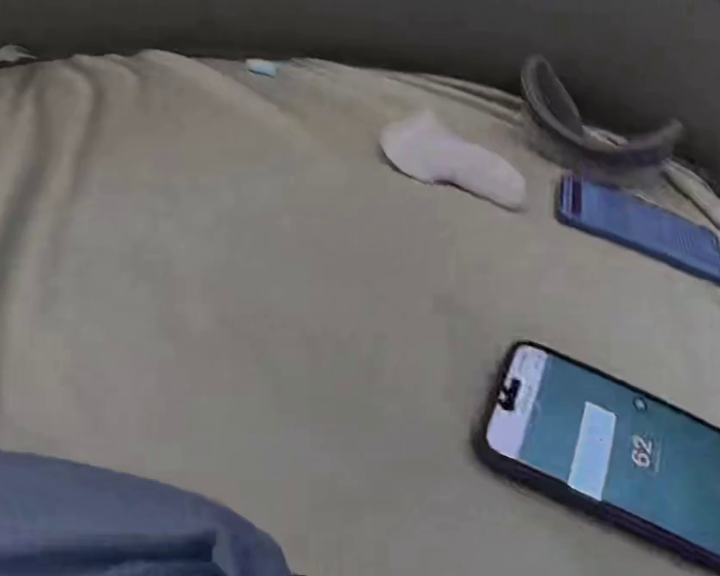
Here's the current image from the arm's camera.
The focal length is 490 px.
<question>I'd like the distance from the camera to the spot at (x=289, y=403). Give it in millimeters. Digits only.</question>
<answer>225</answer>
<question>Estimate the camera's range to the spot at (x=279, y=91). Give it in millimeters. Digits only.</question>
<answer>551</answer>
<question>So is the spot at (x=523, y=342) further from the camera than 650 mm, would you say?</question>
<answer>Nope</answer>
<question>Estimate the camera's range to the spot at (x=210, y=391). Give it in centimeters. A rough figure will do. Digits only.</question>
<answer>22</answer>
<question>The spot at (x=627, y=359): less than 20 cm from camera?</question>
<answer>Nope</answer>
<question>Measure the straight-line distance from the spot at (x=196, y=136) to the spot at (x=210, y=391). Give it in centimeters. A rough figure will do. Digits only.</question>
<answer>31</answer>
